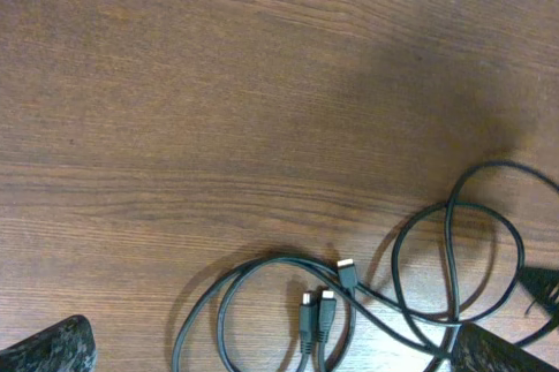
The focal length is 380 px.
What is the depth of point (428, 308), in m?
0.351
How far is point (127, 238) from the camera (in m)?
0.281
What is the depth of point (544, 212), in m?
0.378
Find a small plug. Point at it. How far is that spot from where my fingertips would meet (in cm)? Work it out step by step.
Where the fingertips would meet: at (277, 340), depth ≈ 9.5 cm
Small plug: at (327, 309), depth ≈ 31.4 cm
Forward = object depth - fingertip depth = 31.4 - 9.5 = 21.9 cm
Right of the fingertips ≈ 4.0 cm
Down from the fingertips ≈ 5.1 cm
Straight-line distance = sqrt(forward^2 + right^2 + down^2) = sqrt(21.9^2 + 4.0^2 + 5.1^2) = 22.8 cm
